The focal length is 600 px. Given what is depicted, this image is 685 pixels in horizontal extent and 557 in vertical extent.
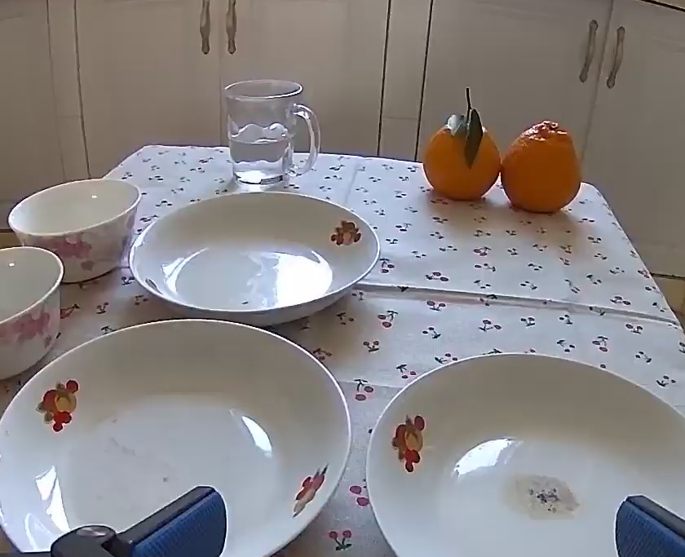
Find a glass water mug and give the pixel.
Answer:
[267, 133]

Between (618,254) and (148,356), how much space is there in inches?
16.52

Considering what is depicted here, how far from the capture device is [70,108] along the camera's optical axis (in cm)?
139.5

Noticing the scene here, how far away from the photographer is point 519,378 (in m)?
0.32

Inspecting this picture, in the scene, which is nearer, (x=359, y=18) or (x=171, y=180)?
(x=171, y=180)

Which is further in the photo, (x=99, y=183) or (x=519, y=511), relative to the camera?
(x=99, y=183)

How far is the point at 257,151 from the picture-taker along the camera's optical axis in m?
0.60

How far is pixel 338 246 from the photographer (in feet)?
1.57

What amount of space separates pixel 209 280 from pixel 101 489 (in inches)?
8.17

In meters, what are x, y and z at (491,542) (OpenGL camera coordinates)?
(0.067, -0.121, -0.254)

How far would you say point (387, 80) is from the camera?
1.29 meters

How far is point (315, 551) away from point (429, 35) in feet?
3.89

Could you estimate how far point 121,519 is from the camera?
10.11 inches

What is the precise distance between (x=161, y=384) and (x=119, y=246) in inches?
6.07

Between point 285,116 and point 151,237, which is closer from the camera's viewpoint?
point 151,237

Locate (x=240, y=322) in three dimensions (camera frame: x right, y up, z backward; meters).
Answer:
(-0.063, -0.026, -0.371)

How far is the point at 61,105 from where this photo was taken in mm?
1392

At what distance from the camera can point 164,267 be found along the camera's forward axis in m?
0.45
